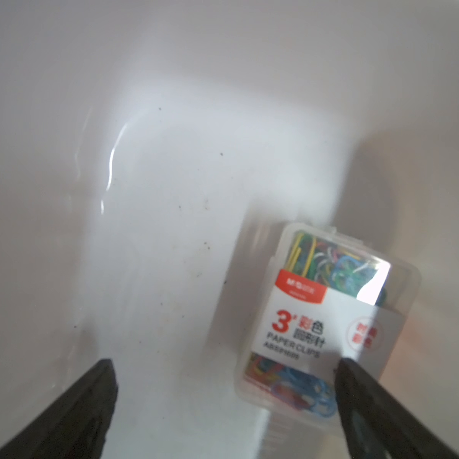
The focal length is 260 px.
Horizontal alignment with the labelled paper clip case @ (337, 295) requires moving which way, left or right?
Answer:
right
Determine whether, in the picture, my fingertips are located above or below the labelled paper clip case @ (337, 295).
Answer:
below
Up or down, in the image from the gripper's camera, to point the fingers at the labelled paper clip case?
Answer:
up
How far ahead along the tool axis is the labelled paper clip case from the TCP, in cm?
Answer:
0.7
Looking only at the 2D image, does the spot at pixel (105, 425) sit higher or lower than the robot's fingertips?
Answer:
lower
